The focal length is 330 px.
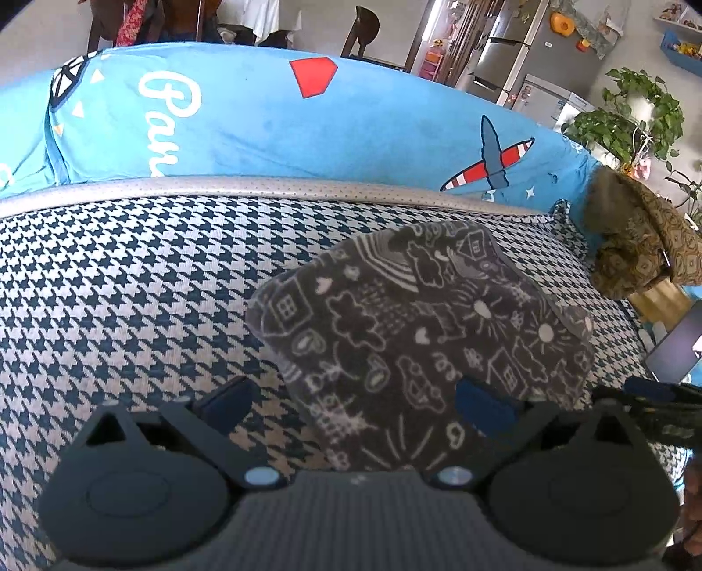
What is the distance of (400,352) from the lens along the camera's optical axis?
0.18 m

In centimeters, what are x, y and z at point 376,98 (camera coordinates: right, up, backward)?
(2.3, 26.0, -35.7)

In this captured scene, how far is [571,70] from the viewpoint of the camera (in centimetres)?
130.5

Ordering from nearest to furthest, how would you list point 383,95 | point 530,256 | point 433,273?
1. point 433,273
2. point 383,95
3. point 530,256

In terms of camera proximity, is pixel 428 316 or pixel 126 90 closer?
pixel 428 316

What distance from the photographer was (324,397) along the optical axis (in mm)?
171

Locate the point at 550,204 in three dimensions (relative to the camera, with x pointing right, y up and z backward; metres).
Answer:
(0.379, 0.194, -0.542)

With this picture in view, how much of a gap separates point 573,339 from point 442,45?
4.63m

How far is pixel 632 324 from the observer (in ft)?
1.33

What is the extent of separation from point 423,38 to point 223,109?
3855 millimetres

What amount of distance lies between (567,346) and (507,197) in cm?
35.2

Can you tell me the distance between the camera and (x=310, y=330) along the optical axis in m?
0.18

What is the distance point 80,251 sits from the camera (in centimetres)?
23.2

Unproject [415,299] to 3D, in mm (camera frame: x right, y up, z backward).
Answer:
(38, 2, -212)

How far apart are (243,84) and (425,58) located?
13.505 ft

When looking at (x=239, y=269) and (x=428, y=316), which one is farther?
(x=239, y=269)

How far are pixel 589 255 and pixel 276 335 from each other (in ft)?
1.95

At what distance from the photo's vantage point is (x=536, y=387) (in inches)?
8.42

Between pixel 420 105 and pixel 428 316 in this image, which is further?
pixel 420 105

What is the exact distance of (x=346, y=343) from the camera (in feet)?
0.58

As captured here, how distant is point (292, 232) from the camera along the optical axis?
32.4 cm

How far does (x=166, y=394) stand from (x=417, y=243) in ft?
0.71

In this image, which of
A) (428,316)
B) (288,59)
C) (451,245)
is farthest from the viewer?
(288,59)
